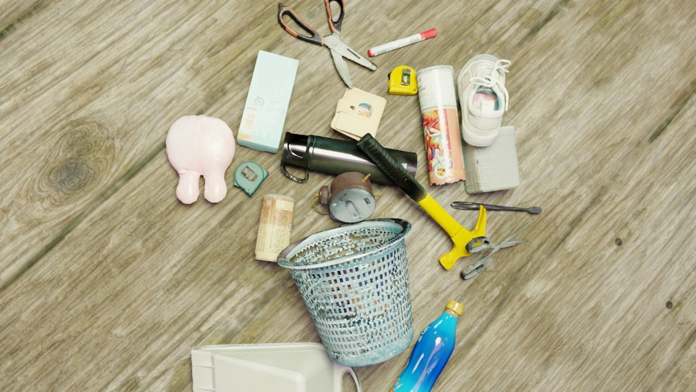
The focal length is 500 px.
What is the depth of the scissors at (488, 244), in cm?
93.0
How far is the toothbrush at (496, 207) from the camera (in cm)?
97.1
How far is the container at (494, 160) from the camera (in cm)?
94.1
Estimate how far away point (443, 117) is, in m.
0.900
